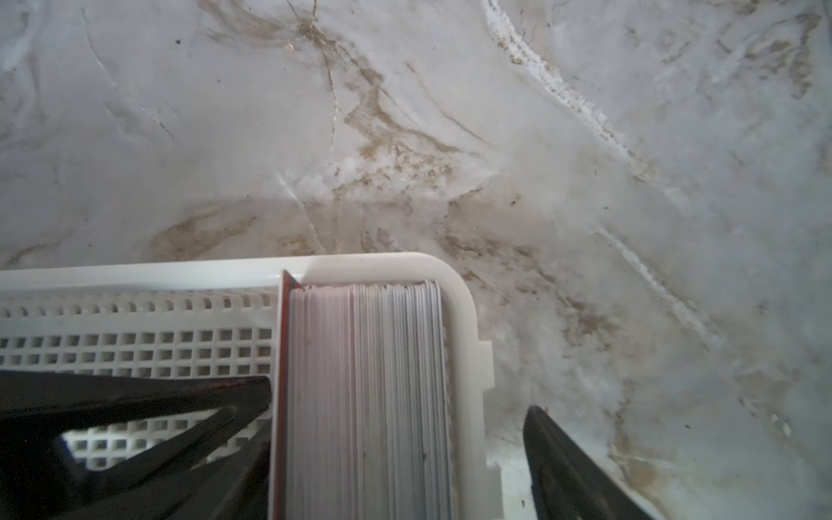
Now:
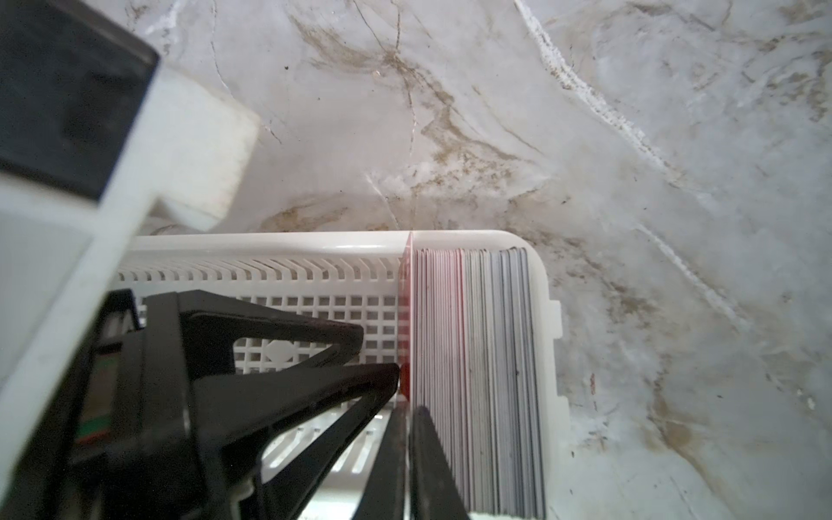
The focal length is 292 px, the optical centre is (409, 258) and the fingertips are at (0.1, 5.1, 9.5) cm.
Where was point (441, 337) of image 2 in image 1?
[325, 410]
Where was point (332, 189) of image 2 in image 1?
[236, 194]
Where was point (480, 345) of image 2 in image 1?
[377, 419]
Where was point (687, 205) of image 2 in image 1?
[653, 202]
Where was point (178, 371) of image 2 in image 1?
out of view
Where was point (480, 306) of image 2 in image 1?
[377, 365]
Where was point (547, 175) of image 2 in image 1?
[494, 170]
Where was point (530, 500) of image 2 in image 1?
out of view
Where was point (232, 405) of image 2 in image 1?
out of view
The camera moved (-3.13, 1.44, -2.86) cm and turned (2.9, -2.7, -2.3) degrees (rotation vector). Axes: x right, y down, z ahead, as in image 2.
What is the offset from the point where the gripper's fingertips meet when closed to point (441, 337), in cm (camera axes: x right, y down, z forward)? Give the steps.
In image 1: (325, 410)
Lens distortion: small
With the camera's turn undone = (325, 410) rotated by (-2.9, 2.7, 2.3) degrees = (331, 424)
Parallax in x = 331 - 441 = -110 px
Pixels from centre = 331 - 409 = -78 px
Depth = (focal length * move right - pixels from centre * move ahead) / parallax = (292 * (-3.13) - (-78) * (-2.86)) / (-110) = (-913.96 - 223.08) / (-110) = -1137.04 / (-110) = 10.3 cm
Right of the camera: about 1.1 cm
Down from the camera: about 2.6 cm
Offset = (right, down, depth) - fingertips = (1.1, 2.6, 10.3) - (0.1, 5.1, 9.5) = (1.0, -2.5, 0.8) cm
Between the fingers? no
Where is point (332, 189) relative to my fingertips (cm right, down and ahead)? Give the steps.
In image 1: (236, 194)
Lens distortion: small
With the camera's turn undone = (236, 194) rotated by (-2.9, 2.7, 2.3) degrees = (258, 204)
Parallax in x = 258 - 332 = -74 px
Pixels from centre = 258 - 409 = -151 px
Depth = (focal length * move right - pixels from centre * move ahead) / parallax = (292 * (-3.13) - (-151) * (-2.86)) / (-74) = (-913.96 - 431.86) / (-74) = -1345.82 / (-74) = 18.2 cm
Right of the camera: about -4.9 cm
Down from the camera: about -4.0 cm
Offset = (right, down, depth) - fingertips = (-4.9, -4.0, 18.2) - (0.1, 5.1, 9.5) = (-5.0, -9.1, 8.7) cm
Between the fingers? no
